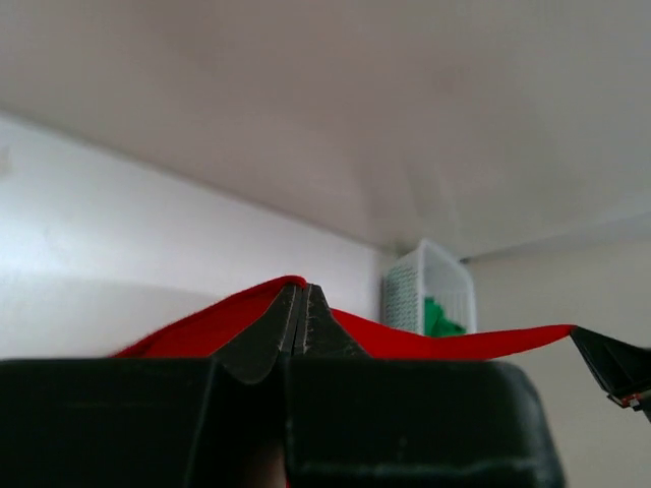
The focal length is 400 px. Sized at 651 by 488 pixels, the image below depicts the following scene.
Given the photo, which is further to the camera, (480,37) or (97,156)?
(97,156)

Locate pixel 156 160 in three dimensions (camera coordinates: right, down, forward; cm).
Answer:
(-18.4, -10.0, 45.2)

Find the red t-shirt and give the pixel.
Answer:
[203,323]

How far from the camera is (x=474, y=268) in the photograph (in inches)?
36.88

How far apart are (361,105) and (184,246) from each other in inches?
10.04

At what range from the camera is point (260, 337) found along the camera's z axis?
9.2 cm

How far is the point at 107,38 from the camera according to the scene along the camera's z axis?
1.010 ft

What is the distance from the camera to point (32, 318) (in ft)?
1.125

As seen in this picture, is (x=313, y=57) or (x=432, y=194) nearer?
(x=313, y=57)

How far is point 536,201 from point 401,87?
37.9 cm

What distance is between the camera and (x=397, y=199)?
595mm

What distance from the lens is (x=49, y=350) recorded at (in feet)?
1.145

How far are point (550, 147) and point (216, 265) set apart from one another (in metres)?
0.422

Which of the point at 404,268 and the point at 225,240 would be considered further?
the point at 404,268

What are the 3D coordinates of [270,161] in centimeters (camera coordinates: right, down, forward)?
(-5.8, -10.5, 48.4)

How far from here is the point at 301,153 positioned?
18.52 inches

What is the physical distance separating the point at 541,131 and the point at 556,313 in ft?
1.654

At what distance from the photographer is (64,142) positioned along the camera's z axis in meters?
0.386
